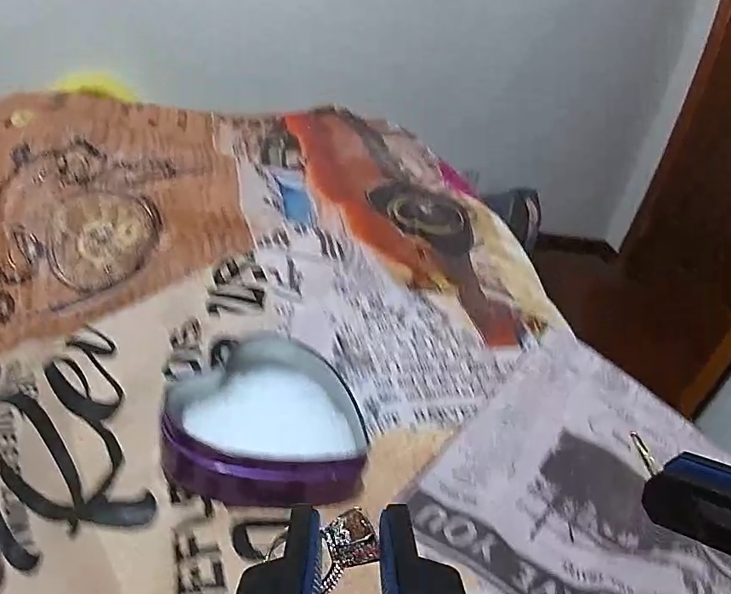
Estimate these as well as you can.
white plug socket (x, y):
Not in frame
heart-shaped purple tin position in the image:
(262, 428)
